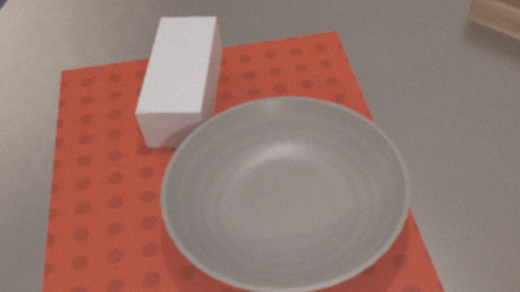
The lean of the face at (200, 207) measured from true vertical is 57°.
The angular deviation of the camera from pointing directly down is 43°.
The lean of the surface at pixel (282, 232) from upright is 90°.
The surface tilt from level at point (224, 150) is 38°.
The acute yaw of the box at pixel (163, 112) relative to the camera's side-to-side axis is 87°.
